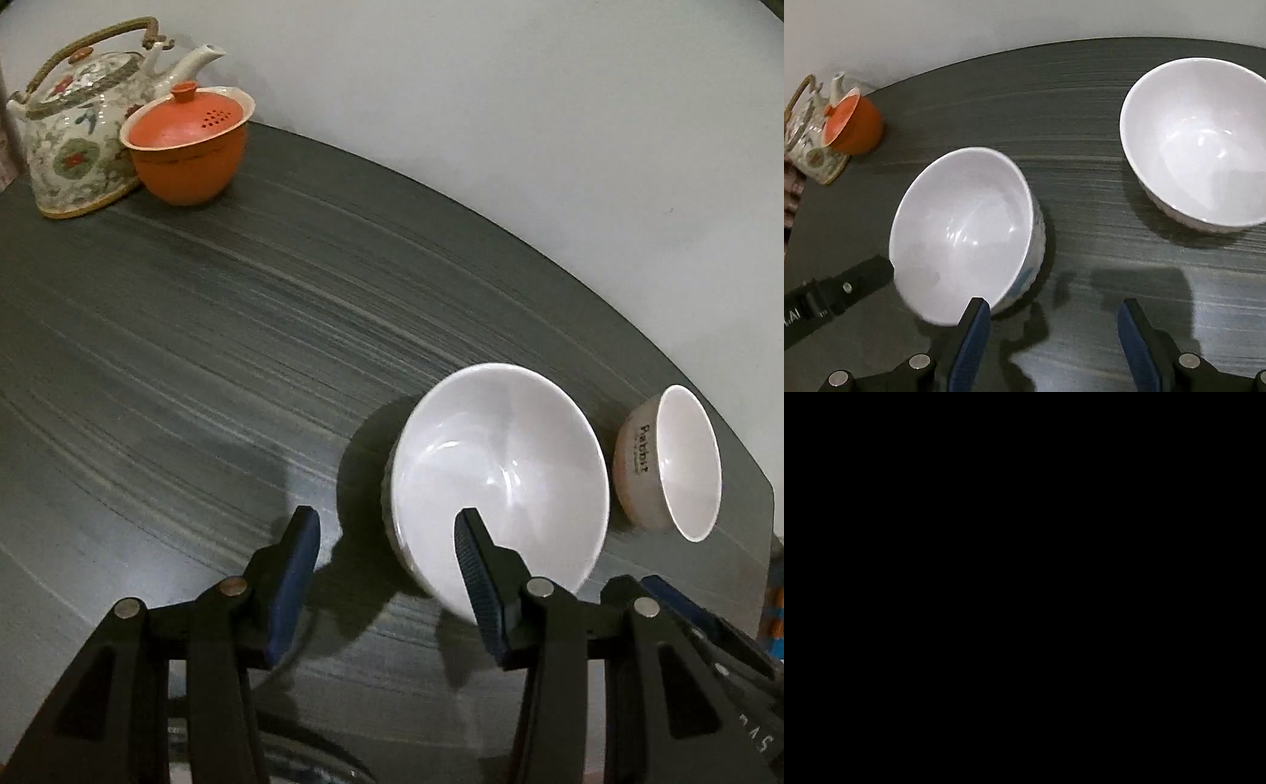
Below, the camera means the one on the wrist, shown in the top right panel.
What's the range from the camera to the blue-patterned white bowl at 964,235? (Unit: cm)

23.0 cm.

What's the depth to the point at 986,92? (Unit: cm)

31.9 cm.

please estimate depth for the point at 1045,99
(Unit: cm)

27.7 cm.

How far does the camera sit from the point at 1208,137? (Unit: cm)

18.3 cm.

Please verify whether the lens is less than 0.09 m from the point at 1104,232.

No.

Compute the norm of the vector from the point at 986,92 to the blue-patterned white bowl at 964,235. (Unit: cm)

17.5 cm.

